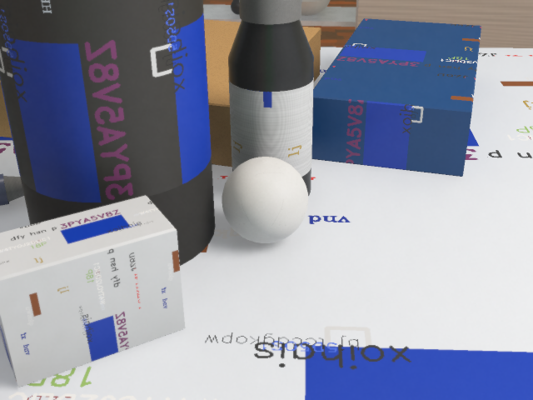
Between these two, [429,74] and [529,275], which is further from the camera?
[429,74]

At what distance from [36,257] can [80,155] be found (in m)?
0.054

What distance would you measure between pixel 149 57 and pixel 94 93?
0.99 inches

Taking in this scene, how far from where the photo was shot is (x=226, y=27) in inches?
20.96

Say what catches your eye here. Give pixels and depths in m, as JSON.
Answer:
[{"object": "bottle", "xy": [271, 86], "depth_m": 0.327}, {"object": "ball", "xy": [265, 200], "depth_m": 0.304}]

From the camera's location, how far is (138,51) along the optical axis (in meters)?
0.259

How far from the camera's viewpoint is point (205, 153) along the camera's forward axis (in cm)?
30.9

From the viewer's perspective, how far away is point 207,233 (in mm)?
326

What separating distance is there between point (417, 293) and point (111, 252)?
0.132 m

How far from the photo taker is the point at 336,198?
0.368 metres

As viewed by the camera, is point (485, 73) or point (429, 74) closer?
point (429, 74)

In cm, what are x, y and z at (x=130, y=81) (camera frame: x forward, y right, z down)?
(26.3, -5.2, -4.5)

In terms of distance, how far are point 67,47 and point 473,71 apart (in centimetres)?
26.8

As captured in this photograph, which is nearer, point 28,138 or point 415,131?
point 28,138

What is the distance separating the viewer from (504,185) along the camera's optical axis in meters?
0.379

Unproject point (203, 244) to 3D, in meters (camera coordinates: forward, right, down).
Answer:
(0.324, -0.030, 0.021)

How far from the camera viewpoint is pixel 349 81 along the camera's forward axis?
41.3 cm

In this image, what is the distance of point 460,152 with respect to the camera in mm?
381
